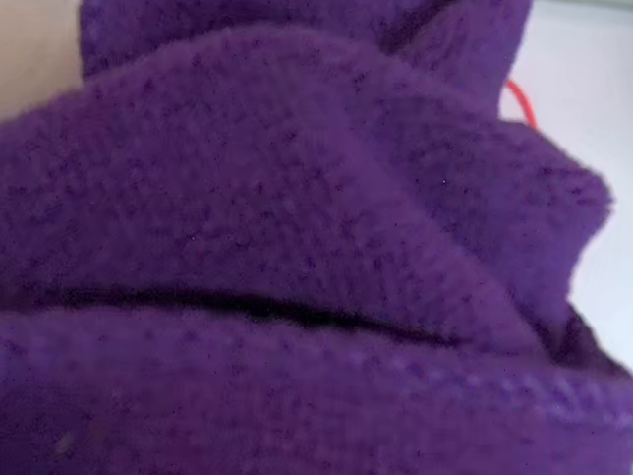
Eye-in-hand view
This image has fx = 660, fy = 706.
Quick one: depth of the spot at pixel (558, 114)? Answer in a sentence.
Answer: The distance between the lens and the spot at pixel (558, 114) is 6 inches.
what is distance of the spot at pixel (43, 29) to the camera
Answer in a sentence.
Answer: The spot at pixel (43, 29) sits 5 inches from the camera.
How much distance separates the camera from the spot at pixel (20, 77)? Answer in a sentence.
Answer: From the lens, the spot at pixel (20, 77) is about 5 inches away.
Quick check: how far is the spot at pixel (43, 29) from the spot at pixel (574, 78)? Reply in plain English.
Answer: Straight-line distance, the spot at pixel (43, 29) to the spot at pixel (574, 78): 4 inches.
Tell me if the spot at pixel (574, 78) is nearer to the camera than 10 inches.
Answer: yes
